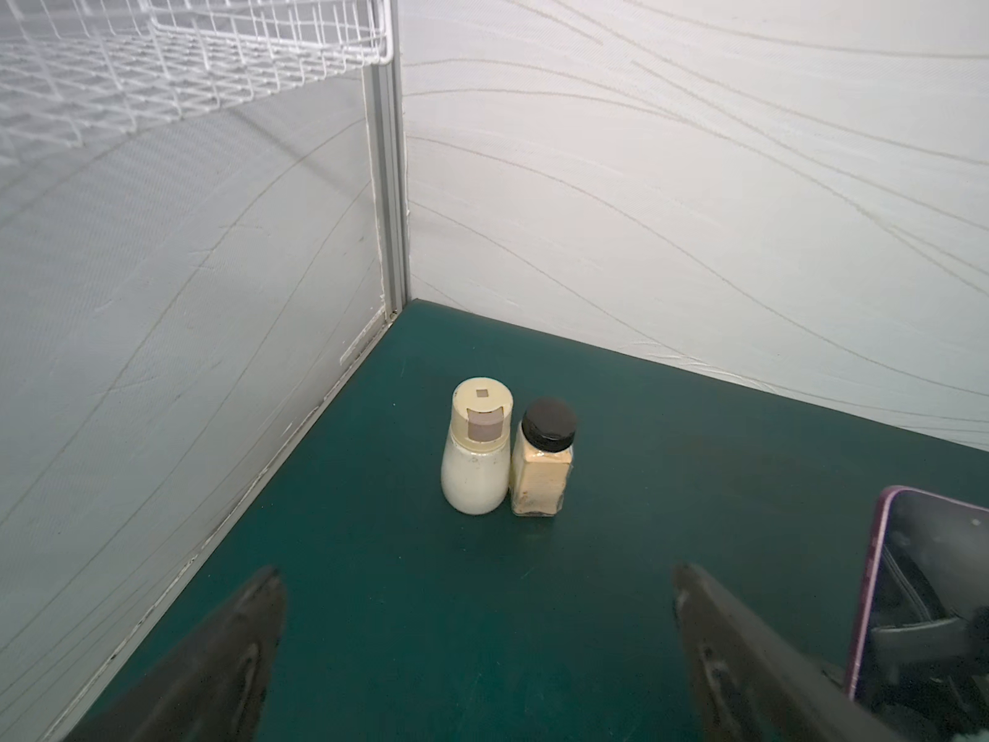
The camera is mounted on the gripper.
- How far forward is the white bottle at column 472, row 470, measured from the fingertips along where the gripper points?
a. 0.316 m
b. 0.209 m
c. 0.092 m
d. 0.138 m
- b
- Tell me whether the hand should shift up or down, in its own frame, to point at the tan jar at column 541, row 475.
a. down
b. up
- a
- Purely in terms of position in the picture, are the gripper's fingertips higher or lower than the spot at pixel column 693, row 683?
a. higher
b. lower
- a
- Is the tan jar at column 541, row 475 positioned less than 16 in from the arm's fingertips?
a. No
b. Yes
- b
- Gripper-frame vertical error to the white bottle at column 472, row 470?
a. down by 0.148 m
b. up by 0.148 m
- a
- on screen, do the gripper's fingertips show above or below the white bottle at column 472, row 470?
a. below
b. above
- a
